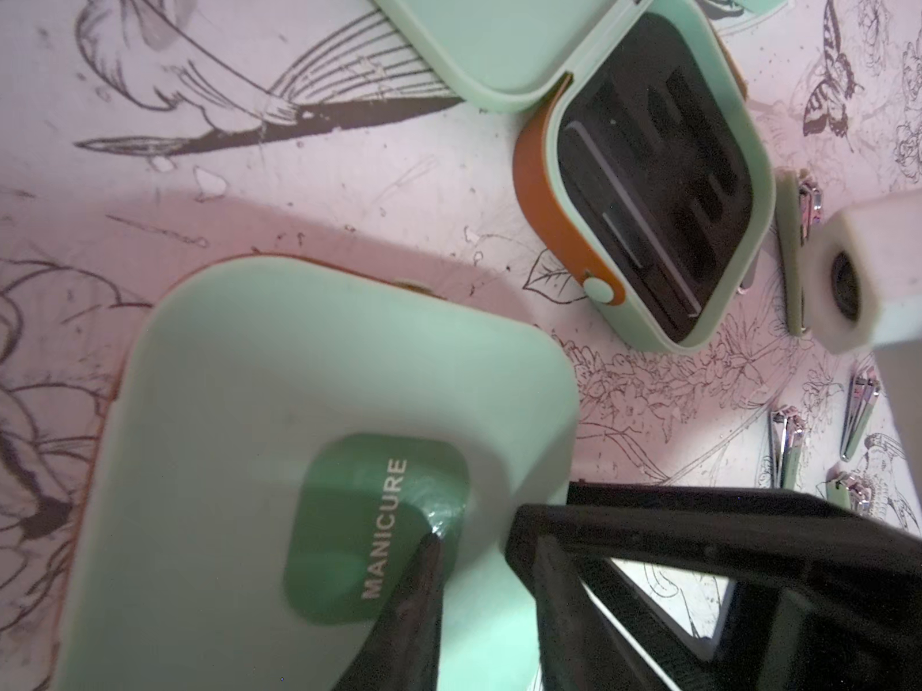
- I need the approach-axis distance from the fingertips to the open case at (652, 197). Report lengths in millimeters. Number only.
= 94
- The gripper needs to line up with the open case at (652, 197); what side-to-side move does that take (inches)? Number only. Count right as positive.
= 2.4
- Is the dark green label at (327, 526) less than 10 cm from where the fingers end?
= Yes
